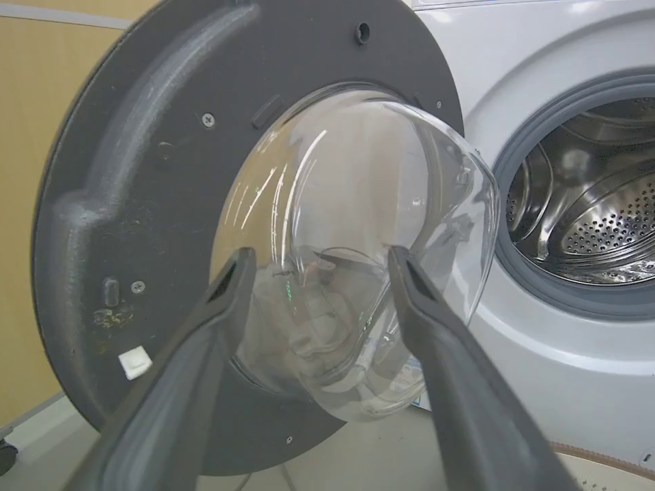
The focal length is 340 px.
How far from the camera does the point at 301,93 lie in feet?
0.801

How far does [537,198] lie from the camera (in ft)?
2.637

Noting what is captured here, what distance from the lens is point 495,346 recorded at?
0.570m

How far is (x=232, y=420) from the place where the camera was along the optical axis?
0.934 feet

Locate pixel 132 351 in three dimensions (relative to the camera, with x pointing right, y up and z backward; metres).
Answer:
(-0.124, -0.067, -0.212)

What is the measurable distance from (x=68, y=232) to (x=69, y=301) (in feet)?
0.127

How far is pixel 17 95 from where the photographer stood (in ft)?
1.634

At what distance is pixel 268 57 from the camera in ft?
0.720

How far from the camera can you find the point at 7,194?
1.708 ft

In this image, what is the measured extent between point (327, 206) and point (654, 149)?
2.736ft

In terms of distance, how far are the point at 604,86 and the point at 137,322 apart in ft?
1.844

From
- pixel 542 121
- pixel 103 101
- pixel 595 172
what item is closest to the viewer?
pixel 103 101

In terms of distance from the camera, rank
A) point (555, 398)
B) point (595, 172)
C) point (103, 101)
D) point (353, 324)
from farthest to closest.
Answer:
point (595, 172) → point (555, 398) → point (353, 324) → point (103, 101)

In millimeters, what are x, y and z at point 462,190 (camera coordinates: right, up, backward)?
(113, 46, -281)

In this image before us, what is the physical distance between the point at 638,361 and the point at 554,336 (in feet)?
0.386

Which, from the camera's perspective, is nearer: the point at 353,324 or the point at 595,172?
the point at 353,324

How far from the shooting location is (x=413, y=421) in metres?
0.706

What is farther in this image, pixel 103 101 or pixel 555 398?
pixel 555 398

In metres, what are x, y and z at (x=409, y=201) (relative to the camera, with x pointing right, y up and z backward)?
(0.064, 0.034, -0.263)

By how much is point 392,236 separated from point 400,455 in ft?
1.865

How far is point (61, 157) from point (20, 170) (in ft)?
1.647

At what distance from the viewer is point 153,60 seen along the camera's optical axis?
19.0 cm

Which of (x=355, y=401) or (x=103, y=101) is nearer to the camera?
(x=103, y=101)
